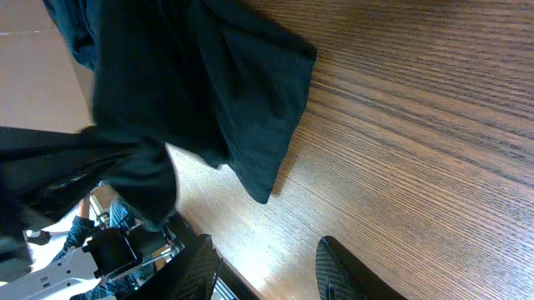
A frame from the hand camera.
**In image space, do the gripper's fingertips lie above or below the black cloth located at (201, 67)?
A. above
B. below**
B.

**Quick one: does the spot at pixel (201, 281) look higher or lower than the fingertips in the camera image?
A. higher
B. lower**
B.

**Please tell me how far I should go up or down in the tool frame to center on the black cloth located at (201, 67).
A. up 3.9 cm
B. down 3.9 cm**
A.

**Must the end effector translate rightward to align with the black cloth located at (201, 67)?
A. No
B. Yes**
A.

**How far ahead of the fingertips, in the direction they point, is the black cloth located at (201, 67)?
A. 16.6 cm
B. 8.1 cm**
A.

